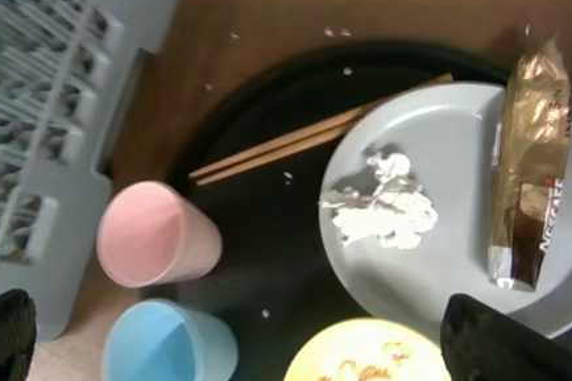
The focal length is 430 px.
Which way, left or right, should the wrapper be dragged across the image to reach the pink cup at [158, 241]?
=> Left
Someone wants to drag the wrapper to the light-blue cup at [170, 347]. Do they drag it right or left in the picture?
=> Left
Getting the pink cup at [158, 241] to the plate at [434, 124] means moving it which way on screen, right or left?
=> Right
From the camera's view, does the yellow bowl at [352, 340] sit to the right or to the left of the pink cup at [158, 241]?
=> Right
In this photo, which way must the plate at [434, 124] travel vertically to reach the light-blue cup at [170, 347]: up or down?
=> Down
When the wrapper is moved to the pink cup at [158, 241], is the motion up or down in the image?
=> Down
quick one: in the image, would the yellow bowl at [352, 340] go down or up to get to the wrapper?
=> Up
